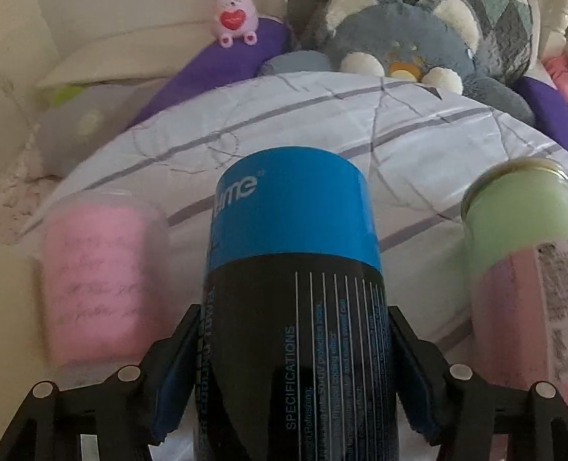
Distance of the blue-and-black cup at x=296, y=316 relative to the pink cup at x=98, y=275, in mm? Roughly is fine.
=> About 73mm apart.
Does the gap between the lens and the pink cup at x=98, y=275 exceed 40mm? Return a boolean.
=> True
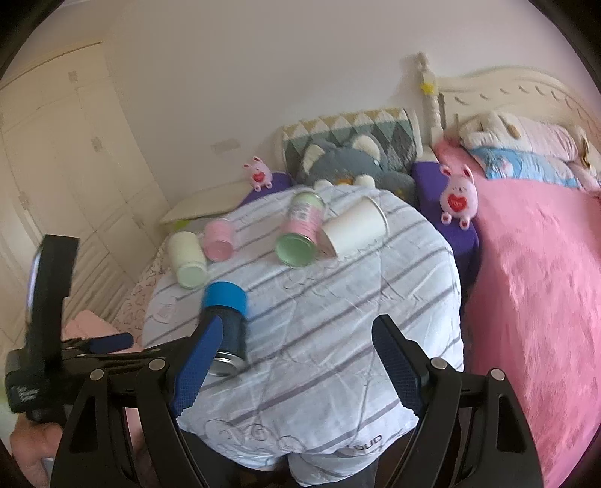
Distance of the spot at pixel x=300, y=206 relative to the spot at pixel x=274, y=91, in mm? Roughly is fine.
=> About 1118mm apart.
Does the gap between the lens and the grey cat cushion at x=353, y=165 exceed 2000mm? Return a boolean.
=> False
